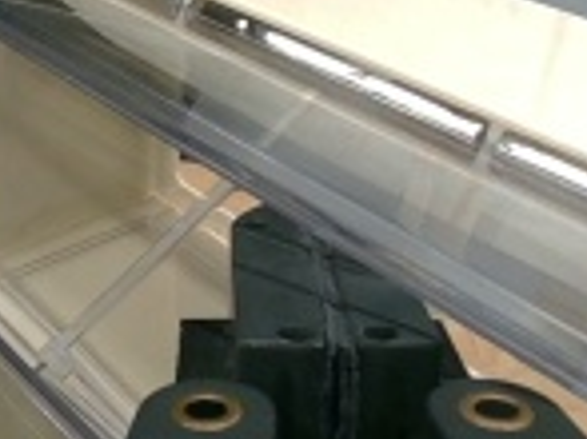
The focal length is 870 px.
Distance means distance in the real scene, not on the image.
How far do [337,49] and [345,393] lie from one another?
0.353 feet

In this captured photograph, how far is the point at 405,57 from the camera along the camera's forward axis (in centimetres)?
17.6

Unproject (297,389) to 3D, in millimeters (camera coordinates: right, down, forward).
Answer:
(0, 16, 83)

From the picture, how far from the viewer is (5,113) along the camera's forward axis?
0.225m

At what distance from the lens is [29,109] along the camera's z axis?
0.230 meters

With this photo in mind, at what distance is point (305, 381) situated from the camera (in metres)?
0.083

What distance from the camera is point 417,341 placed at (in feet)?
0.279

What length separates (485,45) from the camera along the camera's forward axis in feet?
0.609

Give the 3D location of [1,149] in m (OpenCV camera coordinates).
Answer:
(-0.078, -0.019, 0.227)

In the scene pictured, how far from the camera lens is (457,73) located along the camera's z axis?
0.171m

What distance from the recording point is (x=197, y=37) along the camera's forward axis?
197 mm

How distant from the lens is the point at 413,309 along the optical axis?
92mm

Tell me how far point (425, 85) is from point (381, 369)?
93 mm

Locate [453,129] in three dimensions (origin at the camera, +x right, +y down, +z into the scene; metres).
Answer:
(0.029, -0.017, 0.162)
